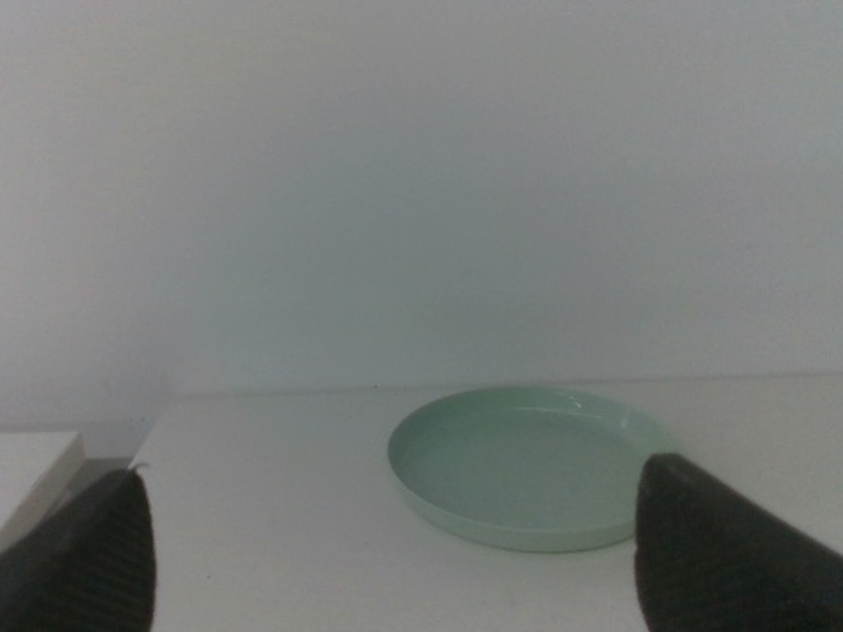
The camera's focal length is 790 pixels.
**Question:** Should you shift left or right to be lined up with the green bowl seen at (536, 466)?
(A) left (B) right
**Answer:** B

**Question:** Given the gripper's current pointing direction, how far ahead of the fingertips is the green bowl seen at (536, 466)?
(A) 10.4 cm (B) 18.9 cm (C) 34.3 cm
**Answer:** C

